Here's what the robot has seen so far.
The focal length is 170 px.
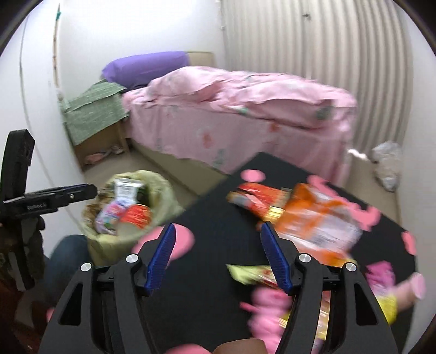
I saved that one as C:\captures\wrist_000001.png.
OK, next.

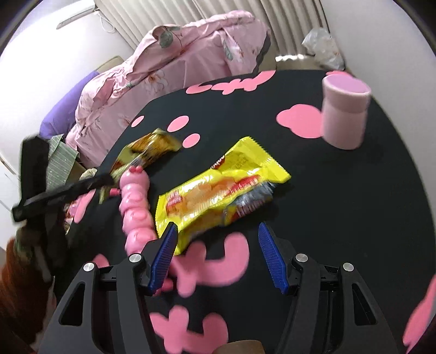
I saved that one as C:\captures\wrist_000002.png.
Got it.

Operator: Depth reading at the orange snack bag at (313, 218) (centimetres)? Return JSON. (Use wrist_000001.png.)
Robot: {"answer_cm": 22.0}
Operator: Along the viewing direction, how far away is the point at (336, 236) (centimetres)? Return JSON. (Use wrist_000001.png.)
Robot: {"answer_cm": 18.0}
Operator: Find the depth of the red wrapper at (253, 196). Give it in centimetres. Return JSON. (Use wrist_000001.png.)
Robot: {"answer_cm": 26.2}
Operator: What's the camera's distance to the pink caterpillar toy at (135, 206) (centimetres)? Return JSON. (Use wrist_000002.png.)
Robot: {"answer_cm": 15.4}
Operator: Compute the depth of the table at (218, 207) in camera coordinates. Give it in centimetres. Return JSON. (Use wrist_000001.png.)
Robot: {"answer_cm": 28.3}
